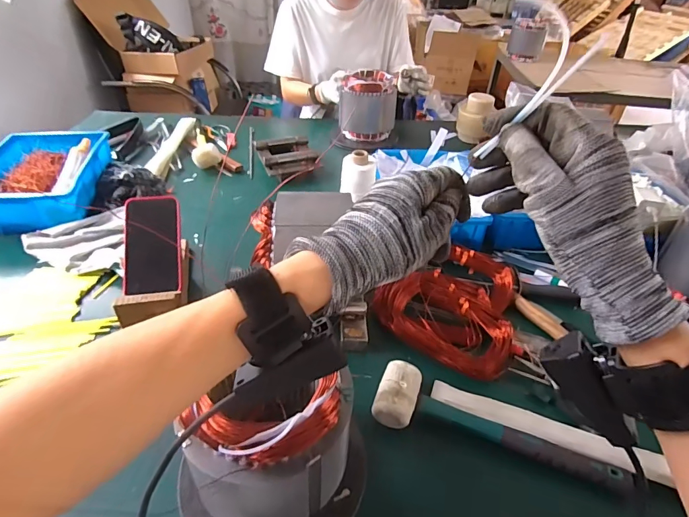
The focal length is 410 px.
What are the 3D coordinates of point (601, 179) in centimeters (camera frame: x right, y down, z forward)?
(14.4, -4.5, 22.4)

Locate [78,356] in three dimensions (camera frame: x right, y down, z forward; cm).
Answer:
(-12.7, 4.6, 20.3)

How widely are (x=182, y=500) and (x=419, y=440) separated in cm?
26.0

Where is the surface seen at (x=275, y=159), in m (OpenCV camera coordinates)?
(-0.160, -0.235, 0.952)

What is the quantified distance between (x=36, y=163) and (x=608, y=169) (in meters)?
0.985

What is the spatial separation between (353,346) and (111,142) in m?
0.816

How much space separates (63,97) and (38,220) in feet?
4.298

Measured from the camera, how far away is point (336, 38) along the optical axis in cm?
128.7

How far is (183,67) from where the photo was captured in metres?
1.758

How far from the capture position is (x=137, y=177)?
850 millimetres

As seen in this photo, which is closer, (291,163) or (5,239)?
(5,239)

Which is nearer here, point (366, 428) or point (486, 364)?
point (366, 428)

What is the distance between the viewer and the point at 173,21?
2327mm

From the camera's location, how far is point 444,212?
0.269 meters

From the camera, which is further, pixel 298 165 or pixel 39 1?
pixel 39 1

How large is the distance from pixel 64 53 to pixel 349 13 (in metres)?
1.184

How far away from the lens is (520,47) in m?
1.712

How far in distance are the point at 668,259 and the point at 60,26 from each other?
206.2 centimetres

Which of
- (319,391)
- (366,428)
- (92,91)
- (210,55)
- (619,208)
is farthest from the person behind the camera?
(210,55)

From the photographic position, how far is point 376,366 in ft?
1.877

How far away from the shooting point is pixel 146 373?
20.3 cm

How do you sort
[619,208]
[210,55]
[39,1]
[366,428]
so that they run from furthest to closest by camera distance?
[210,55] > [39,1] > [366,428] > [619,208]

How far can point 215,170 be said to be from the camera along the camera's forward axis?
3.263 ft
